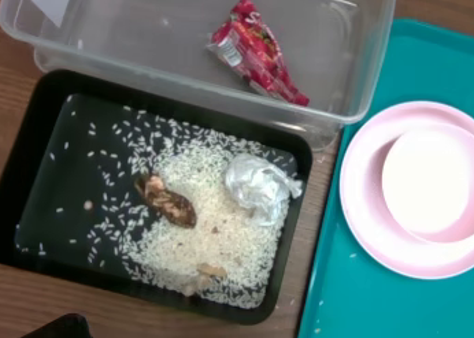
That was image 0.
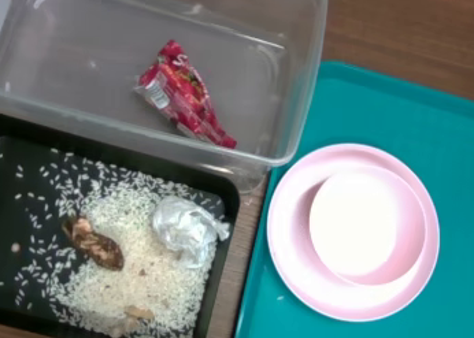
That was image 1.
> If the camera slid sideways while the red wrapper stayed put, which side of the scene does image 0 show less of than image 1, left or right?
Right.
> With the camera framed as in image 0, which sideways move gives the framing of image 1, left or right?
Right.
